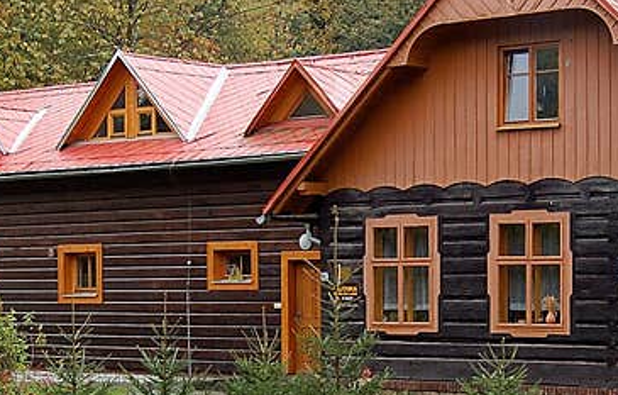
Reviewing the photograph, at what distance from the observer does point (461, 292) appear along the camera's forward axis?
24391 mm

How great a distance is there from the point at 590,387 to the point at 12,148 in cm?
1408

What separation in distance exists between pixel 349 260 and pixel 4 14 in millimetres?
28583

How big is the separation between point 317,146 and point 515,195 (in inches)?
123

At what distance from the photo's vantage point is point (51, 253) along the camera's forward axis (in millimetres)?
31706

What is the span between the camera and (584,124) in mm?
23102

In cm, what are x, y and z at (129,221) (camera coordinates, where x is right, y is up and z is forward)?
(-313, -42, 3049)

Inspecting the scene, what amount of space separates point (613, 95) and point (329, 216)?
17.0 feet

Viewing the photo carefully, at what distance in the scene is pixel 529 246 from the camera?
2358cm

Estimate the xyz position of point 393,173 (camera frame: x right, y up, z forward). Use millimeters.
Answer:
(1233, 346, 25151)

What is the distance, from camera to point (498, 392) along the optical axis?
53.9 feet

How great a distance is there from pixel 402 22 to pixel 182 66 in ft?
109

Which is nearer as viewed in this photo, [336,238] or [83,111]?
[336,238]

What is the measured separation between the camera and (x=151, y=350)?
30.2 m

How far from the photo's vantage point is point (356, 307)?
25.8 meters

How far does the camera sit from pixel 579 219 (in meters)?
23.1

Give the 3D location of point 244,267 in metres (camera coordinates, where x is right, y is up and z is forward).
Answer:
(-1.08, -1.17, 29.17)

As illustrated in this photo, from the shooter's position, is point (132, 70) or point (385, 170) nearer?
point (385, 170)

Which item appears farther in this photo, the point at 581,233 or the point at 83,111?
the point at 83,111

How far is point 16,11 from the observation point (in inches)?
2047

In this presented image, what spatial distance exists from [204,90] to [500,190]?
915 centimetres
